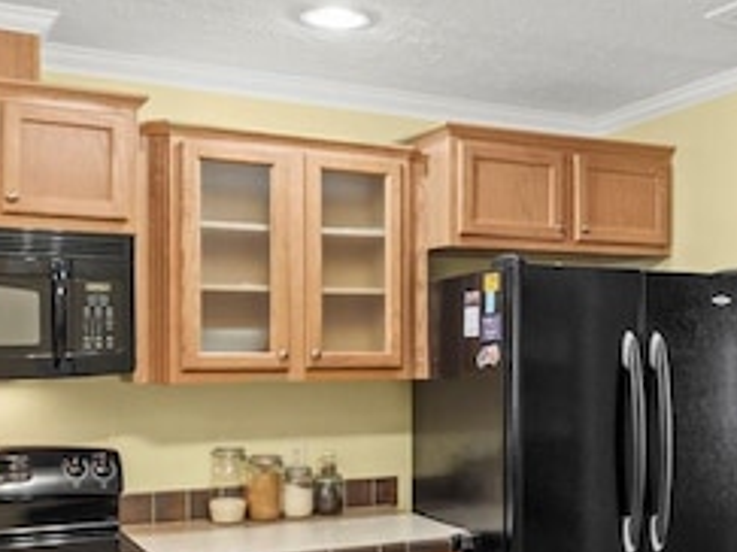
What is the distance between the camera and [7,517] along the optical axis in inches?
141

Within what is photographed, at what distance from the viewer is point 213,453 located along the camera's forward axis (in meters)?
3.98

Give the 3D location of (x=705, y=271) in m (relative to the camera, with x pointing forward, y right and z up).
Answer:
(3.99, 1.23, 0.02)

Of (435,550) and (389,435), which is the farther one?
(389,435)

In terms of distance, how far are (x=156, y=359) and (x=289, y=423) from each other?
64 centimetres

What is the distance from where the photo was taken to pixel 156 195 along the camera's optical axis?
3.69 m

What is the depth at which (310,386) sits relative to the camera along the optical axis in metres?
4.14

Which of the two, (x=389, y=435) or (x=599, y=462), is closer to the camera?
(x=599, y=462)

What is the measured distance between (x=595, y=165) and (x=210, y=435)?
1658 mm

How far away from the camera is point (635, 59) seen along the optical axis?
12.2 feet

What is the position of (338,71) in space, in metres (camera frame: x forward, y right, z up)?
(4.03, -0.09, 0.70)

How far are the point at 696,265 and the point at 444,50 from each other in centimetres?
122

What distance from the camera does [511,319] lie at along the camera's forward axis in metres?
3.39

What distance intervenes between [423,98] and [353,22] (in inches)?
36.0

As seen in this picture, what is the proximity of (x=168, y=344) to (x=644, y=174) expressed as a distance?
5.90 feet

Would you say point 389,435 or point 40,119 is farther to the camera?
point 389,435

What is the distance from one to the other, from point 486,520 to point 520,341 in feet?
1.94

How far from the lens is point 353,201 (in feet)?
12.8

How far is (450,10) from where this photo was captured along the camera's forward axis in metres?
3.33

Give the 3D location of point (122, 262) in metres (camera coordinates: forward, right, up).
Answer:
(3.54, -0.72, 0.03)

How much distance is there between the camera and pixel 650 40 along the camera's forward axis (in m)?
3.52
